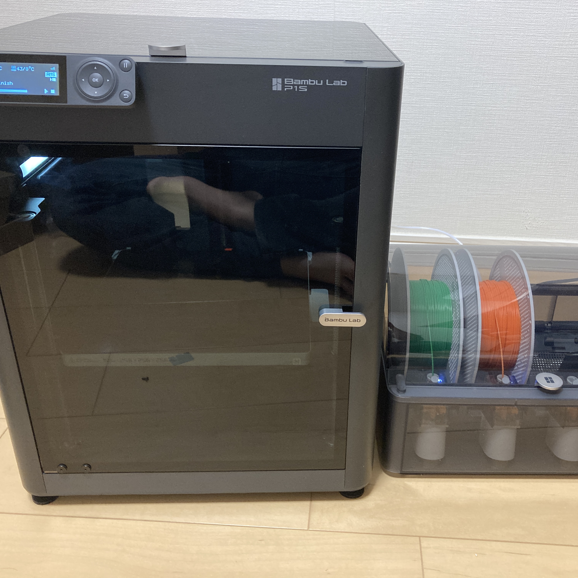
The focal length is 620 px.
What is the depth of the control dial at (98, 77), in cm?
47.6
